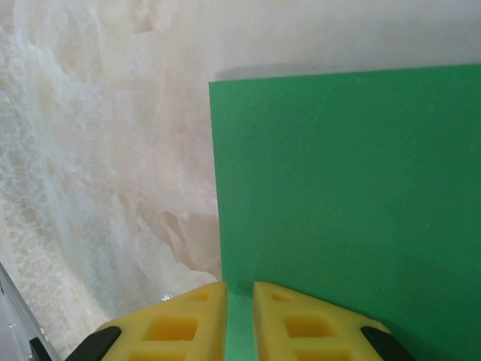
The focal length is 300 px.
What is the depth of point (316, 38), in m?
0.062
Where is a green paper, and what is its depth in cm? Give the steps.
Location: (348, 173)
Opposite edges: (345, 73), (350, 308)
Size in pixels = √((350 − 345)² + (308 − 73)²) = 235 px
True size ≈ 5.3 cm
Depth = focal length × true size ÷ size in pixels = 300 × 5.3 ÷ 235 = 6.8 cm
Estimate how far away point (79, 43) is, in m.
0.129
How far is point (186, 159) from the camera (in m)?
0.100
